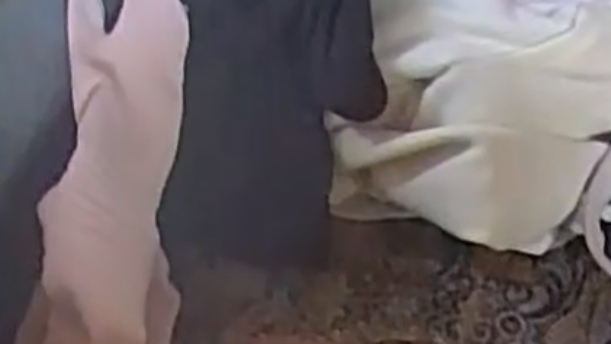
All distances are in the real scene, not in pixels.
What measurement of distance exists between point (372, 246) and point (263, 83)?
12.2 cm

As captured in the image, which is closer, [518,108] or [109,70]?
[518,108]

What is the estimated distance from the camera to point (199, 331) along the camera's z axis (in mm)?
617

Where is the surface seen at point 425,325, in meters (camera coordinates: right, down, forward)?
(0.067, 0.085, 0.612)

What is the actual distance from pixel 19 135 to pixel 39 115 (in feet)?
0.066

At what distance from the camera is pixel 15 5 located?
66.0 cm

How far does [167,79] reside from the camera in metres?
0.654

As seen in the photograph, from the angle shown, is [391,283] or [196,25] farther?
[196,25]

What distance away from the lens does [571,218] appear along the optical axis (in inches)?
24.78

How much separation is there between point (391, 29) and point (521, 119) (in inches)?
3.85

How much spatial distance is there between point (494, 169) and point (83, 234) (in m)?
0.221

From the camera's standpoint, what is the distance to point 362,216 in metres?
0.673

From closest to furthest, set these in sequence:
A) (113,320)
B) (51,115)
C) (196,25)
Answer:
(113,320), (51,115), (196,25)

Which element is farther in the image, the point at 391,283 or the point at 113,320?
the point at 391,283

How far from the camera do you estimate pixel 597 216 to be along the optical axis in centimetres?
64.0

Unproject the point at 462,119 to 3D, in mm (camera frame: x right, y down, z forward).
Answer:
(85, -28, 599)

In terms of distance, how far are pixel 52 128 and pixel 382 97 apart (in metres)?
0.185

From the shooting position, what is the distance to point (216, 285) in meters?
0.642

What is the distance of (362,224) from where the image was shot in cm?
67.7

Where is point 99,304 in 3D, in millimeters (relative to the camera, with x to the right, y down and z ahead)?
(-105, 67, 567)

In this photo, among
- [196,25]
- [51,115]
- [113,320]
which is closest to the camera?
[113,320]

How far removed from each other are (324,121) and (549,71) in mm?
134

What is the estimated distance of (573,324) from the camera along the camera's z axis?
1.994 ft
